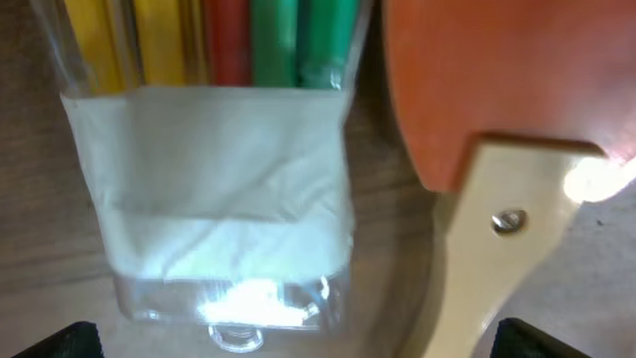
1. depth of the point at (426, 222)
It's roughly 13.9 cm from the lens.
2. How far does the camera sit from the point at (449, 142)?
The point at (449, 142) sits about 11.0 cm away.
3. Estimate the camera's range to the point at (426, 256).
The camera is 14.7 cm from the point at (426, 256).
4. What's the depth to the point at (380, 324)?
Maybe 16.6 cm.
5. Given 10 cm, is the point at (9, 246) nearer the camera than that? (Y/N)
N
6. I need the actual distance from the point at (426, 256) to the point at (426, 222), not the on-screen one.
Estimated: 1.6 cm.
